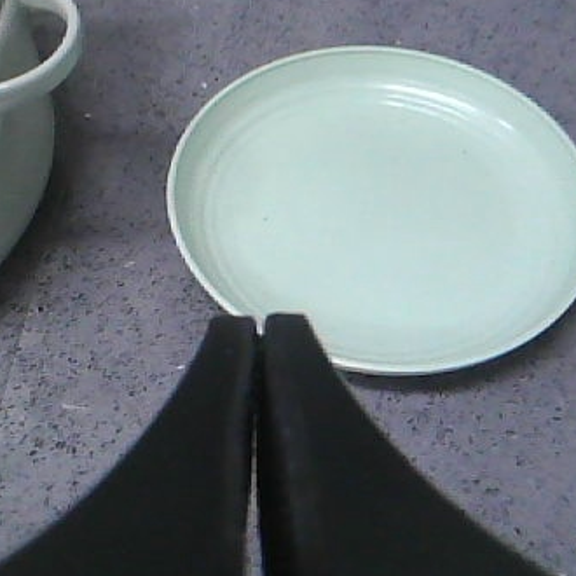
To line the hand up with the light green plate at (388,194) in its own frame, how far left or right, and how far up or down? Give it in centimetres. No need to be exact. right by 6, then down by 9
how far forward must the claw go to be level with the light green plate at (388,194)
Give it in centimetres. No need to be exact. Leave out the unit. 28
